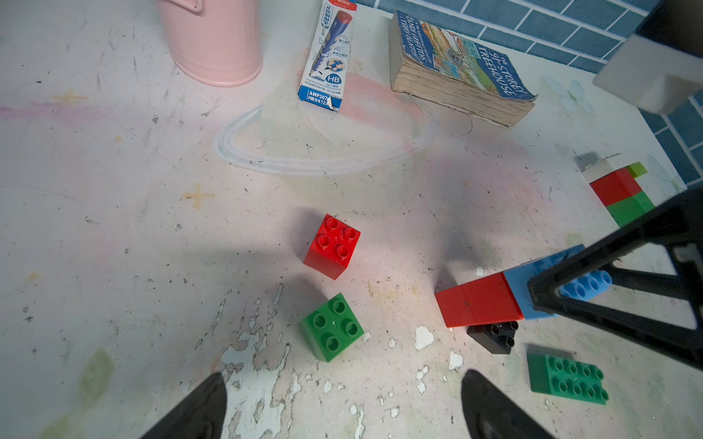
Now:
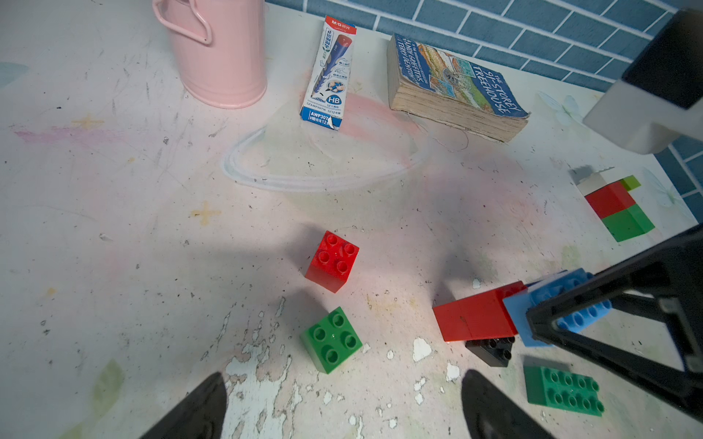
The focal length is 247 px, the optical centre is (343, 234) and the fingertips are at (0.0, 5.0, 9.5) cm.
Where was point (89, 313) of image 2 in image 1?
[75, 300]
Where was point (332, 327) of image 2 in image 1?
[332, 314]
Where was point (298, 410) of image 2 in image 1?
[298, 399]
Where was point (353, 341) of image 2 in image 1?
[354, 328]
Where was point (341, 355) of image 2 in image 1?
[341, 342]
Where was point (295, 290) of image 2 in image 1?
[293, 277]
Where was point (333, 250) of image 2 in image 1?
[333, 234]
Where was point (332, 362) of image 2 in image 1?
[333, 350]
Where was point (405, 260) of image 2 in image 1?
[407, 246]
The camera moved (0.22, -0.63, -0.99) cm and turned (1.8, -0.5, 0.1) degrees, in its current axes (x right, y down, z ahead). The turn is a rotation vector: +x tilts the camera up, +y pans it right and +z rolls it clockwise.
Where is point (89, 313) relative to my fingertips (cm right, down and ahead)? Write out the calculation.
Match in image 1: (75, 300)
Lens distortion: small
With the camera's turn undone = (75, 300) rotated by (-1.8, 0.5, -0.1) degrees = (77, 308)
Shift in x = 77 - 89 = -12 px
Pixels from centre = 77 - 343 = -266 px
Depth = (focal length * move right - pixels from centre * move ahead) / shift = (247 * 0.22 - (-266) * (-0.99)) / (-12) = (54.34 - 263.34) / (-12) = -209 / (-12) = 17.4 cm
Right of the camera ≈ -18.0 cm
Down from the camera ≈ 5.2 cm
From the fingertips = (right, down, depth) - fingertips = (-18.0, 5.2, 17.4) - (0.0, 5.0, 9.5) = (-18.0, 0.2, 7.9) cm
Between the fingers? no
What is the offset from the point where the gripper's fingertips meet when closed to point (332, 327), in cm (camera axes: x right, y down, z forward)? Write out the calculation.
Match in image 1: (332, 314)
Lens distortion: small
With the camera's turn undone = (332, 314) rotated by (-1.8, 0.5, -0.1) degrees = (334, 323)
Shift in y = 323 - 327 = -4 px, too small to triangulate
Depth by eye ≈ 18.1 cm
Right of the camera ≈ -0.8 cm
Down from the camera ≈ 6.4 cm
From the fingertips = (right, down, depth) - fingertips = (-0.8, 6.4, 18.1) - (0.0, 5.0, 9.5) = (-0.8, 1.4, 8.6) cm
Between the fingers? no
